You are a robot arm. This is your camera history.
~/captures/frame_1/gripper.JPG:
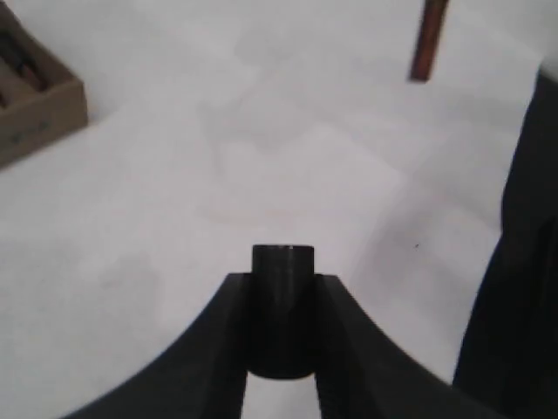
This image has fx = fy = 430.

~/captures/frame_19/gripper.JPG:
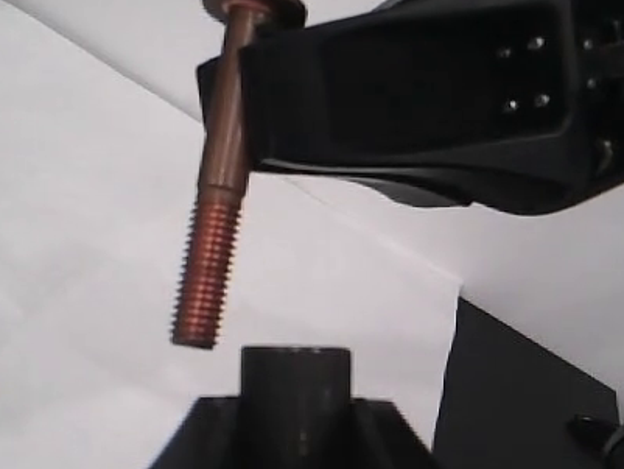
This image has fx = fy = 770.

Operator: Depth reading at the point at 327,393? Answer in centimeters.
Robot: 10.9 centimetres.
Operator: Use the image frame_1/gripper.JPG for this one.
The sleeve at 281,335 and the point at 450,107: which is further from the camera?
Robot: The point at 450,107.
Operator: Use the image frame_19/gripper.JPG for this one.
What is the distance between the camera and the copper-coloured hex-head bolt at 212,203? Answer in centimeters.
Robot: 13.5 centimetres.
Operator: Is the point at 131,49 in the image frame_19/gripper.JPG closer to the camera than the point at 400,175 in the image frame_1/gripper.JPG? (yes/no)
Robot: No.
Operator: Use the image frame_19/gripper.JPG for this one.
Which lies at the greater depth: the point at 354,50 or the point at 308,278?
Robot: The point at 308,278.
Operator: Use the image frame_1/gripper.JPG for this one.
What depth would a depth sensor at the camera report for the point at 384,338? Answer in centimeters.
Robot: 8.5 centimetres.
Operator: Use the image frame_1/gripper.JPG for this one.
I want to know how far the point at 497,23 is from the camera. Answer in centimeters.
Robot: 58.1 centimetres.
